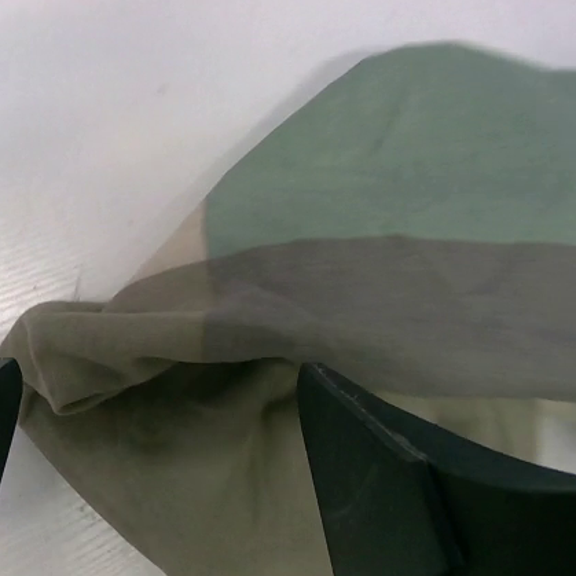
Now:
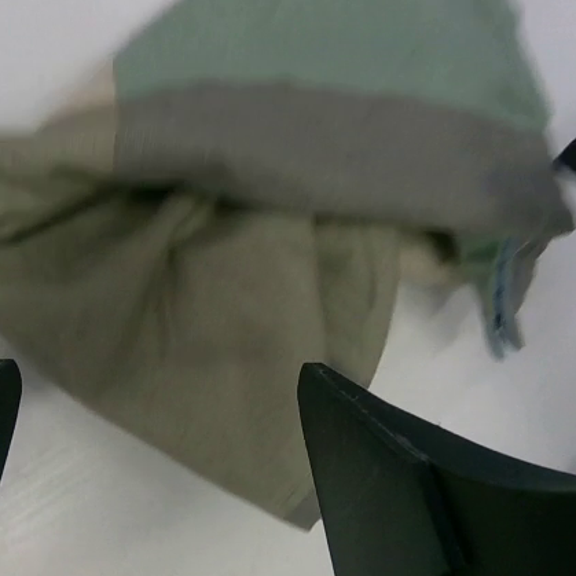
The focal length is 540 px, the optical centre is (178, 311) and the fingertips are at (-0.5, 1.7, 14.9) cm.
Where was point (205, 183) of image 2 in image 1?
[304, 359]
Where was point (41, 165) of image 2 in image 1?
[123, 352]
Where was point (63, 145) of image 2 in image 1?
[146, 329]
